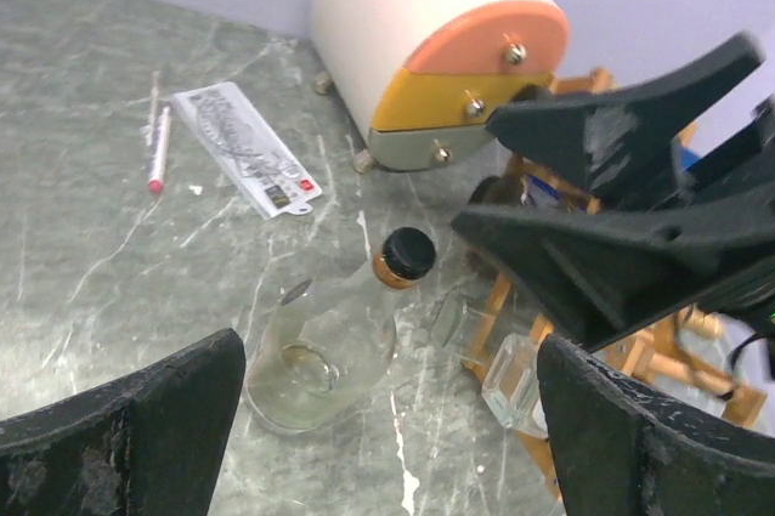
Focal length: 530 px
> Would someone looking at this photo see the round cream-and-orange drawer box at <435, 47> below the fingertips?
no
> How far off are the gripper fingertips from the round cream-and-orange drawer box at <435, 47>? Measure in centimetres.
38.5
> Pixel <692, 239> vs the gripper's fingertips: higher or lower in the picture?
higher
